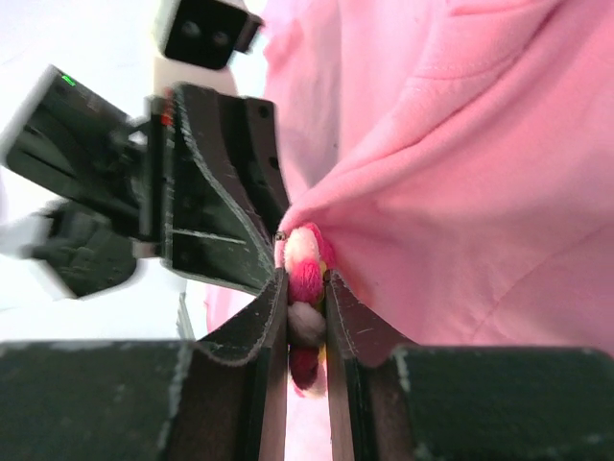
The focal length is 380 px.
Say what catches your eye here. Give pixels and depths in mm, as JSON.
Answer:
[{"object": "brooch", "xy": [305, 252], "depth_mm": 136}]

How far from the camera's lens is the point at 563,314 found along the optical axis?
0.385 ft

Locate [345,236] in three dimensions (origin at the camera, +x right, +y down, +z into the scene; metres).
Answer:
(0.017, 0.002, 0.189)

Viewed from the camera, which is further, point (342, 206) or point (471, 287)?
point (342, 206)

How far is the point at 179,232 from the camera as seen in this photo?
0.200 meters

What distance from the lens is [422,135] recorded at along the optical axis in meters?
0.169

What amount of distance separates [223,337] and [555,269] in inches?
4.21

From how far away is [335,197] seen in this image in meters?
0.170

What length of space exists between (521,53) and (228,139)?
0.474 feet

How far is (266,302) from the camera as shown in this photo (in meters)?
0.105

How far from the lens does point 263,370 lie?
6.0 centimetres

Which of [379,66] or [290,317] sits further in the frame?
[379,66]

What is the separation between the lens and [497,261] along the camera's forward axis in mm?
141

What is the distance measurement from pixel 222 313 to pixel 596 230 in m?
0.448

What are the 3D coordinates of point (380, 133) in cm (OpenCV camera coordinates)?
(3.2, -4.7, 17.6)

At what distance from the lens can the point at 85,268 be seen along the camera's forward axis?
11.08 inches

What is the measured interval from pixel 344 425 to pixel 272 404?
1.5 cm

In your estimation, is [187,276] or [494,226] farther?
[187,276]
